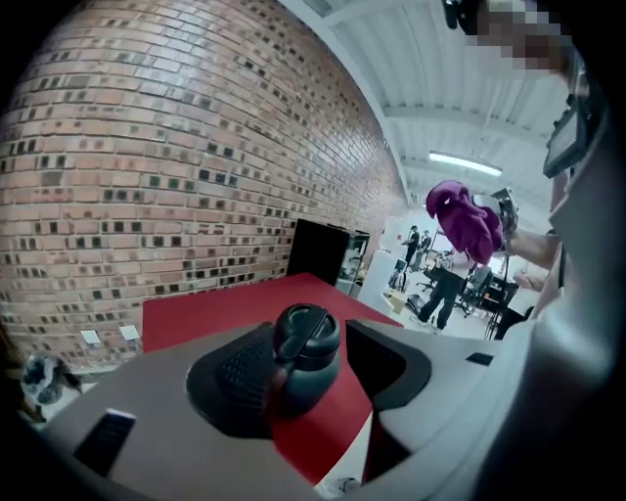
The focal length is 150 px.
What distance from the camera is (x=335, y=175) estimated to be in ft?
3.903

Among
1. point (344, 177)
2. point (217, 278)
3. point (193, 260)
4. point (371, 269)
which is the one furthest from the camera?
point (371, 269)

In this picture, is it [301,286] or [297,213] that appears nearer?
[301,286]

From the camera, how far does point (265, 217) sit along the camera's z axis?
844 millimetres

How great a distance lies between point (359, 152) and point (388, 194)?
1.659 metres

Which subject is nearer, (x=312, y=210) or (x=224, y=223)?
(x=224, y=223)

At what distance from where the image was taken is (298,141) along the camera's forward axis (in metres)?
0.812

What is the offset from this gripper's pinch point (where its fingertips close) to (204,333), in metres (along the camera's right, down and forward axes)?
(-0.286, 0.186, 0.205)

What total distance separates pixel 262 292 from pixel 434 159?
9.902 ft

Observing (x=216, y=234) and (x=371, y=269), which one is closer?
(x=216, y=234)

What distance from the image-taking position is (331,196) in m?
1.250

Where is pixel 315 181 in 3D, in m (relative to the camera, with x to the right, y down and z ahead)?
(0.055, -0.471, 1.046)

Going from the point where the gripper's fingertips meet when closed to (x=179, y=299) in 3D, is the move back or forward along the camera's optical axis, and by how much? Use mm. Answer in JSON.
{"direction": "forward", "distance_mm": 272}

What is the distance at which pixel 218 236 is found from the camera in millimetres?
671

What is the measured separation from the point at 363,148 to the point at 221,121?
1.443m

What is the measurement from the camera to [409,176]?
3.660m

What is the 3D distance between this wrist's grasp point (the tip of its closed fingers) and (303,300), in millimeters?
526

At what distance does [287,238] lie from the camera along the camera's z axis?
40.56 inches

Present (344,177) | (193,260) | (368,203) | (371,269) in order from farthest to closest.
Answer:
(368,203), (371,269), (344,177), (193,260)

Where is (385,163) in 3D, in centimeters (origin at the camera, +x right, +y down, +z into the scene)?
(125.6, -130.7, 204.3)

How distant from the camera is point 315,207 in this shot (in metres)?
1.144

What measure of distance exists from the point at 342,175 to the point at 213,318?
4.561 feet

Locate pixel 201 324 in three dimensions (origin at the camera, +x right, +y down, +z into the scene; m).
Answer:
(-0.305, 0.228, 0.335)

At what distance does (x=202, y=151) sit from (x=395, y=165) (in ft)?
10.497

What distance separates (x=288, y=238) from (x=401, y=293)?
235.7 cm

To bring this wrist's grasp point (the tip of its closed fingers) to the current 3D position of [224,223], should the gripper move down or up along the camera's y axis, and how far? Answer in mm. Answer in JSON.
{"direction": "up", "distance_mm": 159}

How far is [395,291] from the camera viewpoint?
2290mm
